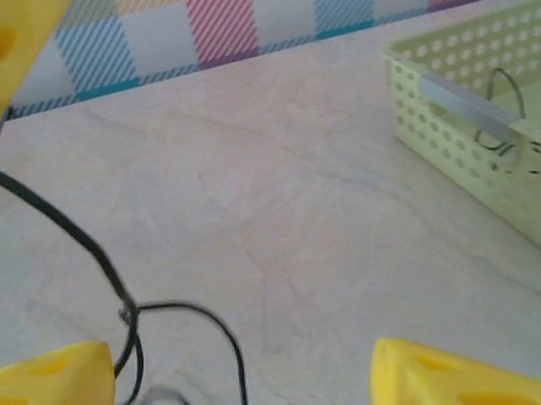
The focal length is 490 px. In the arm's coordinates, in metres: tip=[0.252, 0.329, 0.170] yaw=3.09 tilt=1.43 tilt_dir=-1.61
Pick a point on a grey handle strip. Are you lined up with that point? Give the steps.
Grey handle strip: at (479, 112)
Going straight down, the gripper lands: below the image
Gap right in the image ≈ 0.137 m
Gap up in the image ≈ 0.204 m
Image right, in the arm's axes = (cos(yaw), sin(yaw)) = (cos(3.09), sin(3.09)) = (-0.999, 0.052)
Image up, in the arm's axes = (-sin(yaw), cos(yaw)) = (-0.052, -0.999)
Move = gap right · image right + gap up · image up = 0.137 · (-0.999, 0.052) + 0.204 · (-0.052, -0.999) = (-0.147, -0.197) m
Goal = tip + move = (0.252, 0.329) + (-0.147, -0.197) = (0.105, 0.132) m
Distance to move = √((-0.147)² + (-0.197)²) = 0.246 m
Lined up (within 0.02 m)? 0.246 ≥ 0.02, so no
